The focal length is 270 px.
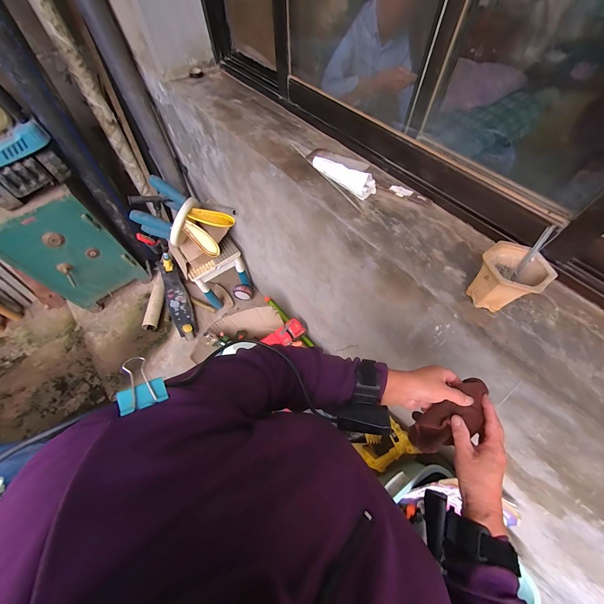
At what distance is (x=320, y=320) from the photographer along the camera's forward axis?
1.06 m

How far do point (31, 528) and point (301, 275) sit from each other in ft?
2.77

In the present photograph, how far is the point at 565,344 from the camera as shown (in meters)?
0.45

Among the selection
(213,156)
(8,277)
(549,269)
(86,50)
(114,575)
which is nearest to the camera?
(114,575)

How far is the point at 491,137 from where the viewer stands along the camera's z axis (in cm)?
173.3

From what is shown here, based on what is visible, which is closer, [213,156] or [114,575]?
[114,575]

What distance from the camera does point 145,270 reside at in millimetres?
1656

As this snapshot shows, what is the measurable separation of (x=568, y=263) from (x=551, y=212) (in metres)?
0.10

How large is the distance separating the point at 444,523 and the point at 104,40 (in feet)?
6.00

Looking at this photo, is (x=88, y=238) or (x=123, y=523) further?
(x=88, y=238)

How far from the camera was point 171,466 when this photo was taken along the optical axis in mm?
170

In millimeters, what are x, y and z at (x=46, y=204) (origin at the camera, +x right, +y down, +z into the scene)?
(-1088, -418, 1143)

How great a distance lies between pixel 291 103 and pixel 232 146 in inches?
8.76

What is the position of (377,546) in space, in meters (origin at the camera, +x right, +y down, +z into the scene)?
(0.067, 0.217, 0.238)

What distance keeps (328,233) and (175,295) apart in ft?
4.26

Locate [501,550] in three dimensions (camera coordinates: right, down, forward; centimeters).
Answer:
(22.6, 28.1, 30.3)

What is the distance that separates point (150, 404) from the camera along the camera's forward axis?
0.20m

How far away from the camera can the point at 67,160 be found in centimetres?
117.6

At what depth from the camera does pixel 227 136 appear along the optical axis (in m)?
0.83

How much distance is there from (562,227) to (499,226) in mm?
107

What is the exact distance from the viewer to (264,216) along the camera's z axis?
0.95 m

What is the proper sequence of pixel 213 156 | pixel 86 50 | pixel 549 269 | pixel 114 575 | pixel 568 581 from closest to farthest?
pixel 114 575 → pixel 549 269 → pixel 568 581 → pixel 213 156 → pixel 86 50

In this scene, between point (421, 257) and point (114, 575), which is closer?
point (114, 575)
